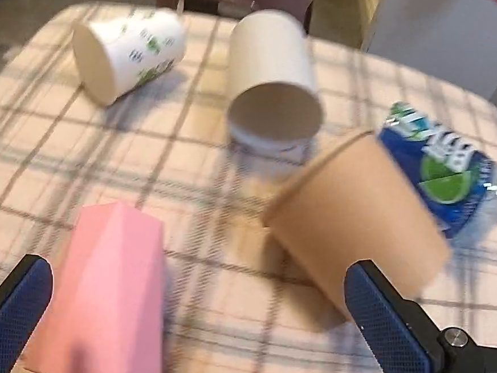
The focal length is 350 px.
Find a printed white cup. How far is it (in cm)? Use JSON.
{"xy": [129, 55], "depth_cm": 25.6}
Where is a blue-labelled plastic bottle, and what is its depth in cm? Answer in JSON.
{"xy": [448, 174], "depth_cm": 18.8}
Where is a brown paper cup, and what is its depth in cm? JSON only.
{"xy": [360, 224], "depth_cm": 15.4}
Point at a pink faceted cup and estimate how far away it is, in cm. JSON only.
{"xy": [109, 305], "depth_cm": 14.3}
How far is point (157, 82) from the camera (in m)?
0.311
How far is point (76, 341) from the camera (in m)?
0.130
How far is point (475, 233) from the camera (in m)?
0.185
